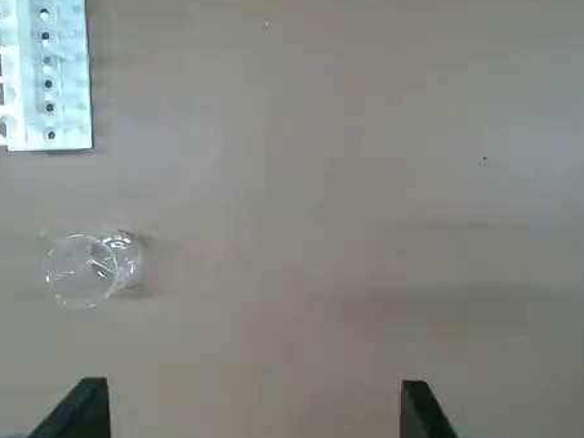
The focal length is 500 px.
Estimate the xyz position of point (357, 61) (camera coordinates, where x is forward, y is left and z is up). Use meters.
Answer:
(0.594, -0.077, 0.187)

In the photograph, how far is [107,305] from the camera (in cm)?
61.7

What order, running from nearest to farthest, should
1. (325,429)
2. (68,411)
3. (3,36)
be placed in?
(68,411), (3,36), (325,429)

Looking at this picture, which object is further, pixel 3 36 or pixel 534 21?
pixel 534 21

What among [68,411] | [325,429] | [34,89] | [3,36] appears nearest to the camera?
[68,411]

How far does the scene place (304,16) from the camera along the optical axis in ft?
1.941

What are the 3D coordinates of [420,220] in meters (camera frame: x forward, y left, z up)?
(0.604, -0.155, -0.002)

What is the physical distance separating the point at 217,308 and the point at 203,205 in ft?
0.420

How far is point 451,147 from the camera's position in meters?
0.599

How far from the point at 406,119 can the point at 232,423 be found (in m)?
0.432

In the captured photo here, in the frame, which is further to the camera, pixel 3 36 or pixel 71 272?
pixel 71 272

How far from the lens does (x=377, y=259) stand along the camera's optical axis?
0.608 m

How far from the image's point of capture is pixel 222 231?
60.9 cm

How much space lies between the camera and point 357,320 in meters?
0.613

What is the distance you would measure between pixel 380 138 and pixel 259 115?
0.483 feet

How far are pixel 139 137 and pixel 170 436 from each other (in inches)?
14.83

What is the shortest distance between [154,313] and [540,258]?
477 millimetres

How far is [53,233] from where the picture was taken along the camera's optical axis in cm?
61.2

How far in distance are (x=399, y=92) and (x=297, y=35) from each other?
138 mm

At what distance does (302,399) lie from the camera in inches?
24.41

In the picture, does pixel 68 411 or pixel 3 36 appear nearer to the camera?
pixel 68 411

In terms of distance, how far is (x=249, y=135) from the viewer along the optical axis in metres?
0.601

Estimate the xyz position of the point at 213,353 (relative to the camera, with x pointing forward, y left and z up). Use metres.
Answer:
(0.618, 0.098, -0.168)
